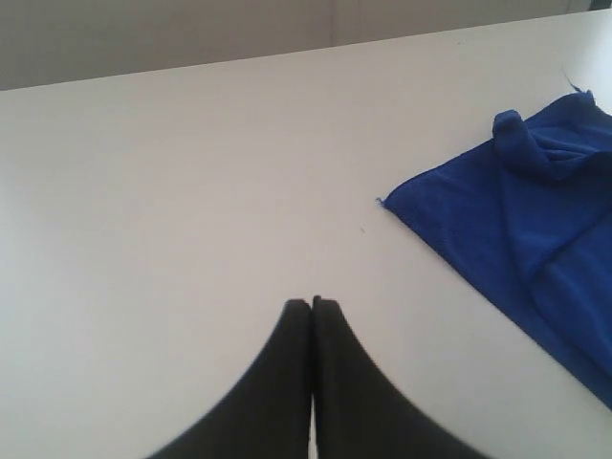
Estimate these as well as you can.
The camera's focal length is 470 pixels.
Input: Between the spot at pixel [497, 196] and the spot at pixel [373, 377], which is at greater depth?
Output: spot at pixel [497, 196]
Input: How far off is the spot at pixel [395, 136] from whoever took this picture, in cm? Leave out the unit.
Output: 51.6
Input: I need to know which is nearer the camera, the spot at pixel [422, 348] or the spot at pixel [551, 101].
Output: spot at pixel [422, 348]
